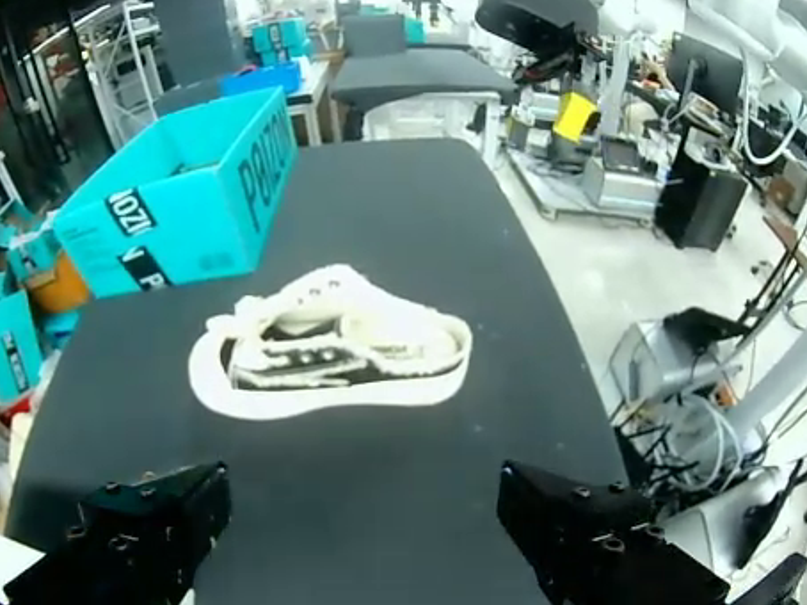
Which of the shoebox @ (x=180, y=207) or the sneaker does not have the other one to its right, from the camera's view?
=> the sneaker
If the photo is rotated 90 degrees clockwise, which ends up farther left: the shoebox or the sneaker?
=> the sneaker
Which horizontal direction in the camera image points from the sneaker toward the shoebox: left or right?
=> left
